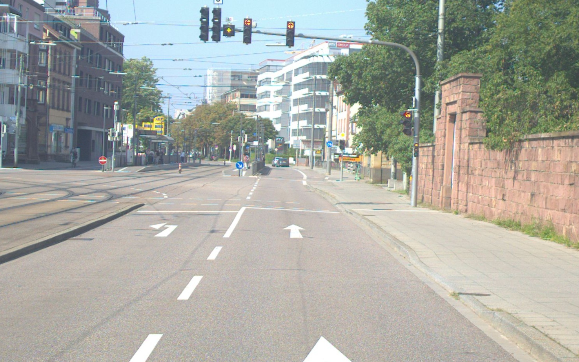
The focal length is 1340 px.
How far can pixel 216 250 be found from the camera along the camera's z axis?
22.9 meters

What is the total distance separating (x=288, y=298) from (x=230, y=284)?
65.5 inches

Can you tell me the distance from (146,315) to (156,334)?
58.7 inches

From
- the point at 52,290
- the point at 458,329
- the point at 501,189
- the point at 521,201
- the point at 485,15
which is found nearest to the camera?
the point at 458,329

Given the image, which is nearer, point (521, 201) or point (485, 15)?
point (521, 201)

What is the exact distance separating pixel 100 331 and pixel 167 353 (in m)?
1.60

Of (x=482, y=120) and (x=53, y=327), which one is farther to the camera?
(x=482, y=120)

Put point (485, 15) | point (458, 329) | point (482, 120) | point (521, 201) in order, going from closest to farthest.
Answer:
point (458, 329) < point (521, 201) < point (482, 120) < point (485, 15)

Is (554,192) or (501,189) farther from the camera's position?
(501,189)

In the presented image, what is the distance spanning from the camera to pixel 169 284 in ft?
54.8

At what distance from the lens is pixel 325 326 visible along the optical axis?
1263 cm

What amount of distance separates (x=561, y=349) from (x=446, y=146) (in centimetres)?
3374

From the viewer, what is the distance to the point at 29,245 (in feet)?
72.3

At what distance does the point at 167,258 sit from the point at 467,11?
3405 cm

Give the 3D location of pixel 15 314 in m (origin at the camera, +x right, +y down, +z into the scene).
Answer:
(-2.75, 1.33, 13.46)

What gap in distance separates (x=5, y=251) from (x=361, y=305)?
8248mm

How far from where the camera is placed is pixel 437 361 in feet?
34.6

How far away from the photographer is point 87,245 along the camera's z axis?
23.8 meters

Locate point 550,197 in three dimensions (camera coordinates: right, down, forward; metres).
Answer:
(5.04, 0.31, 26.04)

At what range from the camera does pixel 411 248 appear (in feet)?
73.6

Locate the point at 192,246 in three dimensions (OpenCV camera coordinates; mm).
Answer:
(-1745, 1156, 23984)

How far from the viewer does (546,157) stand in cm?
2651

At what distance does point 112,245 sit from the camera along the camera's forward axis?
2388 cm
